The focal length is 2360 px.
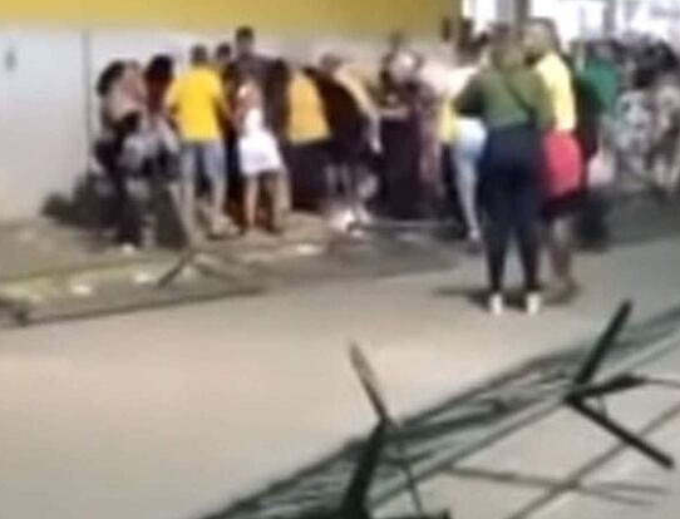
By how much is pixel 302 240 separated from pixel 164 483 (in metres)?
12.7

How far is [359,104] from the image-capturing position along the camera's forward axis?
23.9 metres

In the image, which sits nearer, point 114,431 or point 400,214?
point 114,431

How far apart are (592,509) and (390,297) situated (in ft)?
27.1

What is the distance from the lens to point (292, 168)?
24.0m

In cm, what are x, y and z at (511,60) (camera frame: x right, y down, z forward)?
(113, -131, 1560)

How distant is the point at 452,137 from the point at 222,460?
1068 centimetres

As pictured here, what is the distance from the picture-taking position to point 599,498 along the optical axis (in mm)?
9437

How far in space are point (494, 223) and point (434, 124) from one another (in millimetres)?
8000

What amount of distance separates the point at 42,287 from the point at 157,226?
4581 millimetres

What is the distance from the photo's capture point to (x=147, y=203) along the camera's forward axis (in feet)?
72.2

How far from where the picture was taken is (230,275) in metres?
18.9

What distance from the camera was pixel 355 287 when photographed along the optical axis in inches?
724

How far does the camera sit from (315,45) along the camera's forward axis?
2980 centimetres

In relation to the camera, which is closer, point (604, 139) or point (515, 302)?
point (515, 302)

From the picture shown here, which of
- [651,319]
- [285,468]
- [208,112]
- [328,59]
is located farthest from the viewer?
[328,59]

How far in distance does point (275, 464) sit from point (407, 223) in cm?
1368

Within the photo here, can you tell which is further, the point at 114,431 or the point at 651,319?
the point at 651,319

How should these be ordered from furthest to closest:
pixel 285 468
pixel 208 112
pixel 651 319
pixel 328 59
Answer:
pixel 328 59
pixel 208 112
pixel 651 319
pixel 285 468

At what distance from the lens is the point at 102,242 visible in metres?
22.3

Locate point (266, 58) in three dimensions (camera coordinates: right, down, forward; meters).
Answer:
(-0.80, -2.19, 25.67)

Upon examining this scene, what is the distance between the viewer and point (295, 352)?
46.2ft

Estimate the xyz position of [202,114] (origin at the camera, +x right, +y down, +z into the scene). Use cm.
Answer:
(-127, -134, 2181)
